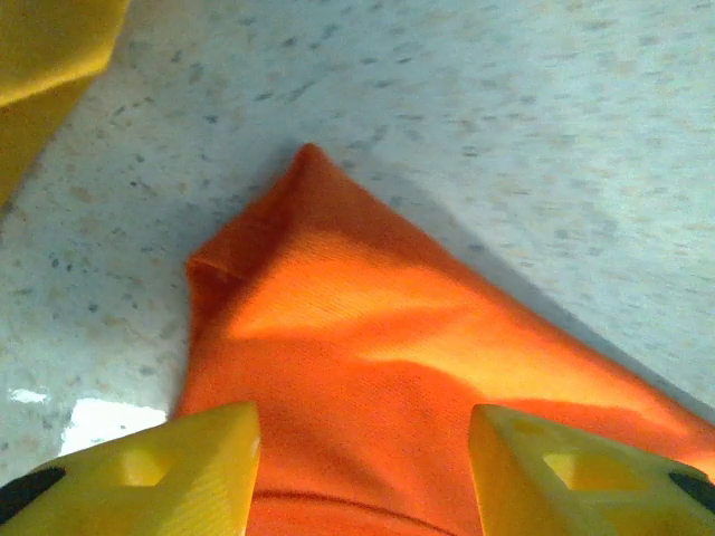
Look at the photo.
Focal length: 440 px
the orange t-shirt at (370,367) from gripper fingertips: 44 millimetres
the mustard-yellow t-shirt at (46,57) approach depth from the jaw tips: 14 millimetres
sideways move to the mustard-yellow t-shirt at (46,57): 55 millimetres to the left
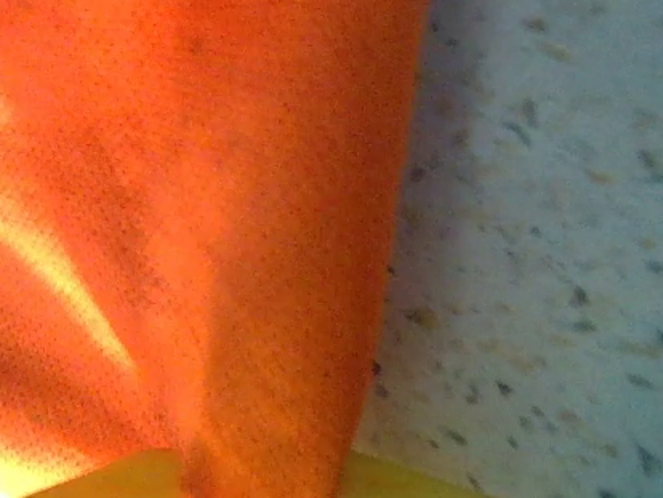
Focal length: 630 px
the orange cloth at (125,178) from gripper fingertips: 48 millimetres
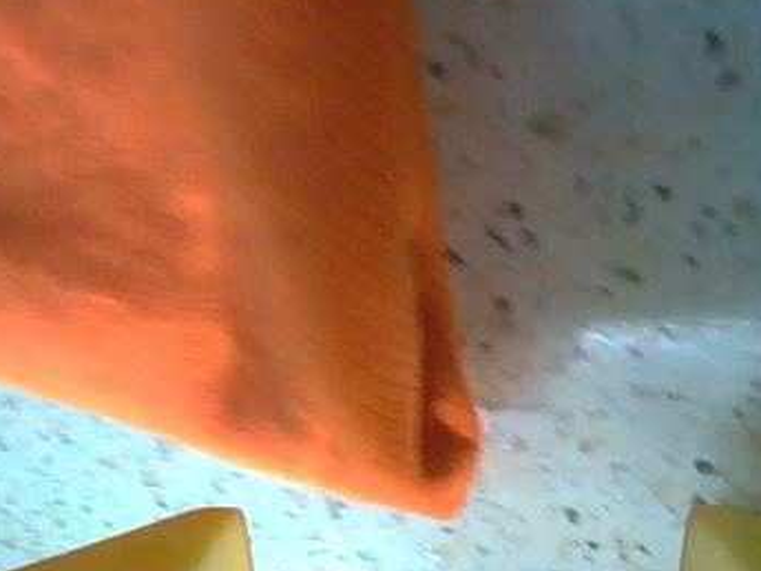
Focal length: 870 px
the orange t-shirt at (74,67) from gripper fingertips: 74 millimetres
